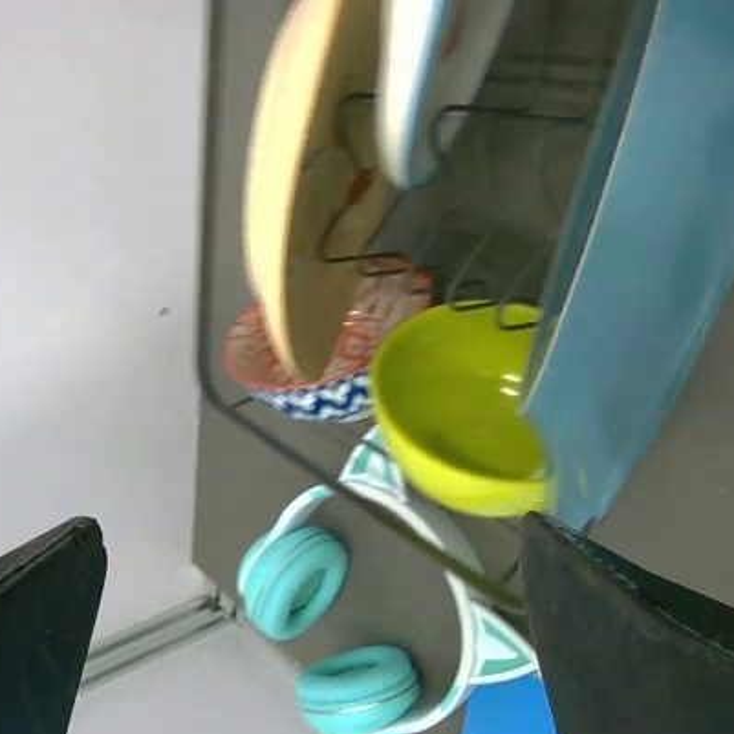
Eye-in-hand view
Which side of the frame should the yellow bowl at <447, 370> be slid toward to align with the gripper? -> left
In the image, to move the yellow bowl at <447, 370> to the teal cat-ear headphones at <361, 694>, is the direction down or up? -> down
To drag the patterned bowl at <390, 301> across to the teal cat-ear headphones, does it go up or down in the image? -> down
Hey, is the white plate at <427, 37> at most 0.2 meters away from the gripper's fingertips if you measure in a straight line? -> yes
If a person nudged the patterned bowl at <390, 301> into line with the gripper, toward which side of the image would they nudge it? -> left
